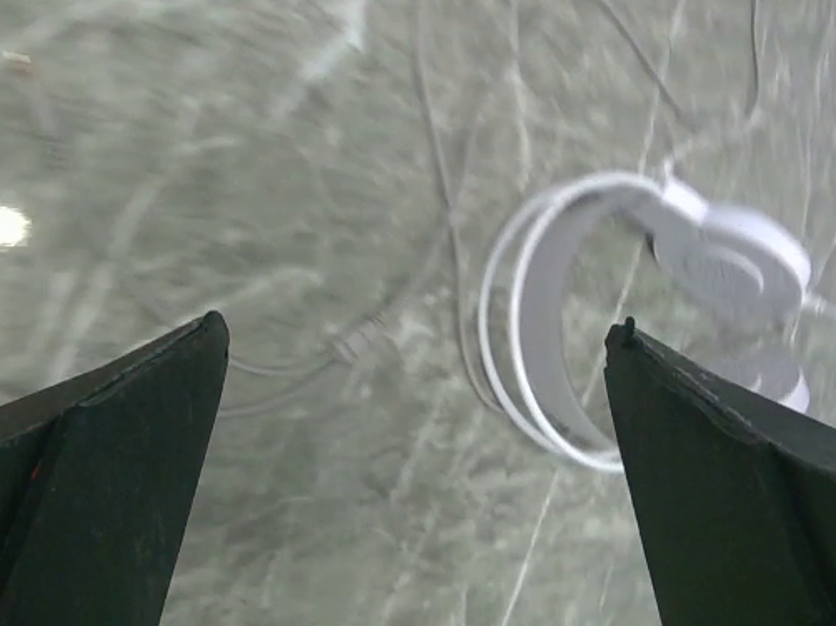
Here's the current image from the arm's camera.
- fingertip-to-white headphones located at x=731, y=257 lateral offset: right by 19.0cm
